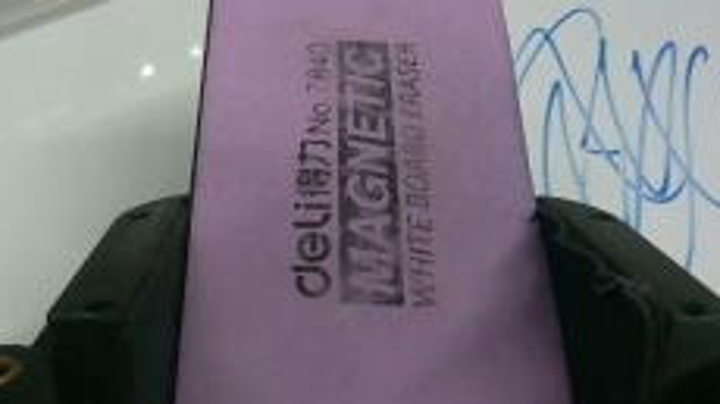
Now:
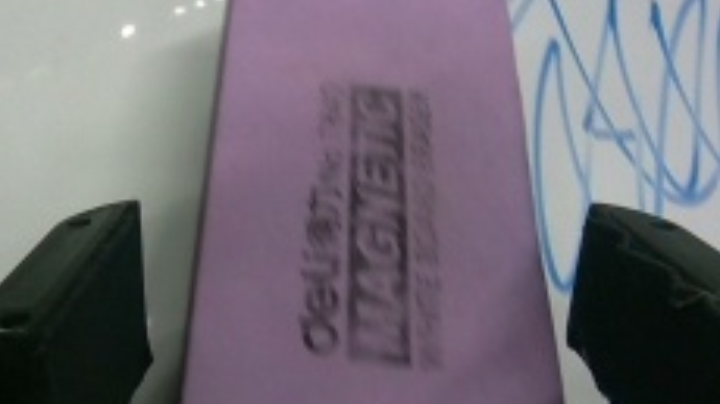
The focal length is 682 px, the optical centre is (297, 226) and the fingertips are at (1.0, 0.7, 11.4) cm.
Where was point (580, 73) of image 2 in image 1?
[578, 106]
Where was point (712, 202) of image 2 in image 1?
[679, 201]
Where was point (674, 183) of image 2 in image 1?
[650, 187]
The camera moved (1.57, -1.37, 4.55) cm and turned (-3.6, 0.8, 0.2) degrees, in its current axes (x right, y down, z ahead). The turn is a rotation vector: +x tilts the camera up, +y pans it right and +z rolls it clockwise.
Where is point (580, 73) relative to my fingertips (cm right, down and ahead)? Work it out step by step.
Match in image 1: (578, 106)
Lens distortion: small
With the camera's turn undone = (578, 106) rotated by (3.6, -0.8, -0.2) degrees = (570, 61)
Parallax in y = 61 - 73 = -12 px
Pixels from centre = 61 - 226 = -165 px
Depth = (focal length · move down - pixels from centre · move ahead) / parallax = (682 · (-1.37) - (-165) · 4.55) / (-12) = (-934.34 - (-750.75)) / (-12) = -183.59 / (-12) = 15.3 cm
Right of the camera = (x - centre x) · depth / focal length = (580 - 297) · 15.3 / 682 = 6.3 cm
Down from the camera = (y - centre y) · depth / focal length = (73 - 226) · 15.3 / 682 = -3.4 cm
Offset = (right, down, depth) - fingertips = (6.3, -3.4, 15.3) - (1.0, 0.7, 11.4) = (5.3, -4.1, 3.9) cm
Between the fingers? no
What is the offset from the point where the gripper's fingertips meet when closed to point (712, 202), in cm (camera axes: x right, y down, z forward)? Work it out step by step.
Match in image 1: (679, 201)
Lens distortion: small
With the camera's turn undone = (679, 201) rotated by (3.6, -0.8, -0.2) degrees = (668, 157)
Parallax in y = 157 - 202 = -45 px
Pixels from centre = 157 - 226 = -69 px
Depth = (focal length · move down - pixels from centre · move ahead) / parallax = (682 · (-1.37) - (-69) · 4.55) / (-45) = (-934.34 - (-313.95)) / (-45) = -620.39 / (-45) = 13.8 cm
Right of the camera = (x - centre x) · depth / focal length = (712 - 297) · 13.8 / 682 = 8.4 cm
Down from the camera = (y - centre y) · depth / focal length = (202 - 226) · 13.8 / 682 = -0.5 cm
Offset = (right, down, depth) - fingertips = (8.4, -0.5, 13.8) - (1.0, 0.7, 11.4) = (7.4, -1.2, 2.4) cm
Between the fingers? no
